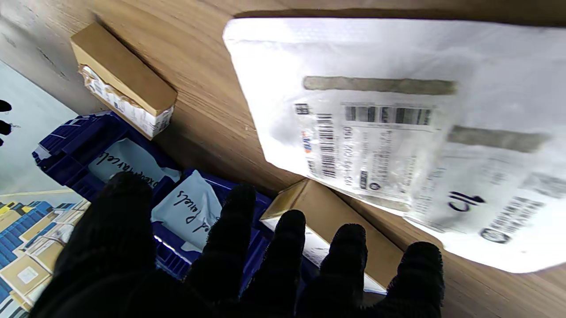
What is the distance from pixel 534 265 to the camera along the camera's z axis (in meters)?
0.126

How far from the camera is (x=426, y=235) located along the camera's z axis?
0.644 feet

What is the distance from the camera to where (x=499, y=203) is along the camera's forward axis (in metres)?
0.103

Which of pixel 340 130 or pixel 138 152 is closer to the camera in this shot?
pixel 340 130

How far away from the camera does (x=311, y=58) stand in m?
0.125

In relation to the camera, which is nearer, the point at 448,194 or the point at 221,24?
the point at 448,194

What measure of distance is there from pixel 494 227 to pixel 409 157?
5.0 centimetres

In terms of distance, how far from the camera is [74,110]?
67.1cm

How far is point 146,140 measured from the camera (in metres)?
0.427

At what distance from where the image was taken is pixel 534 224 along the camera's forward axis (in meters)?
0.101

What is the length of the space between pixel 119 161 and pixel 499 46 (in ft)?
1.547

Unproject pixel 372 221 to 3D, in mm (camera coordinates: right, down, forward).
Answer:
(96, 56, 230)

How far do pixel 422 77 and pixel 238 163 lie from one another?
0.236 metres

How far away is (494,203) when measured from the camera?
0.105 metres

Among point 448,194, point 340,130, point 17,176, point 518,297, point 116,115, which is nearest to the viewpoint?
point 448,194

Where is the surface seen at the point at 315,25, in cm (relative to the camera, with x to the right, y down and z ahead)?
(2.1, -6.5, 11.4)

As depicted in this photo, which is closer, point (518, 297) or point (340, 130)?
point (340, 130)

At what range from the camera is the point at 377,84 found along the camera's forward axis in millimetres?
116

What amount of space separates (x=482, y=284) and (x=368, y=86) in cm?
21.8

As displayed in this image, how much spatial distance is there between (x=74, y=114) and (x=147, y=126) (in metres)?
0.613

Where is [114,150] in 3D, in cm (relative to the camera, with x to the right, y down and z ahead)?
(-26.2, -2.1, 40.2)

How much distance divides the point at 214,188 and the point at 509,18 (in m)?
0.340

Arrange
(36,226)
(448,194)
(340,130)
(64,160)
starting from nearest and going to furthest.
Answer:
(448,194), (340,130), (64,160), (36,226)
